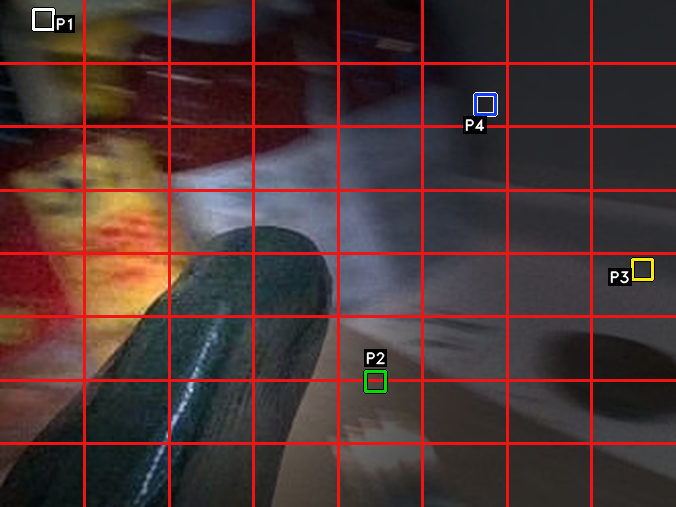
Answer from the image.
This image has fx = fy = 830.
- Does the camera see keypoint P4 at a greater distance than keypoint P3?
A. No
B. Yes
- B
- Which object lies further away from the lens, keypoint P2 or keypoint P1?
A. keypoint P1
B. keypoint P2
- A
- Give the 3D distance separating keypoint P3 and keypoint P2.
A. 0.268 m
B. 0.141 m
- B
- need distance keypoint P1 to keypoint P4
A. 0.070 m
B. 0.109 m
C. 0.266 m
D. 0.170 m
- C
